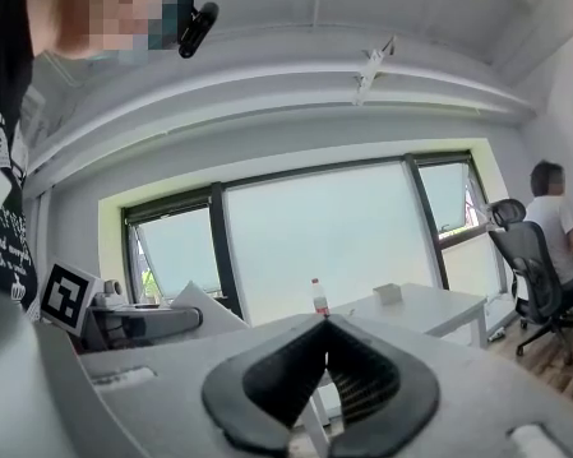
> Is the camera more than 2 meters away from the white table at 423,308?
no
> How far is pixel 176,241 beyond pixel 170,171 as seen from the camera? [m]
Pixel 176,241 sits 0.34 meters further back.
> How far is pixel 400,262 from me, looking through this camera? [m]
1.42 meters.
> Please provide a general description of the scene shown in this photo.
The photo shows a bright indoor room with pale walls and a large window area in dark frames, viewed through a wide-angle lens. A dark gripper is visible in the foreground, with light-coloured furniture beyond it. A person in a white top is near a black office chair on the right, and part of another person is visible at the left edge.
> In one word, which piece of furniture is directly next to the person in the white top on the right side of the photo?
Chair
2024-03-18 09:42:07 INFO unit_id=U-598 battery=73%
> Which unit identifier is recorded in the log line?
The recorded unit identifier is U-598.
> Which sits in front relative to the camera, pixel 300,66 or pixel 396,147?
Pixel 300,66 is nearer the lens.
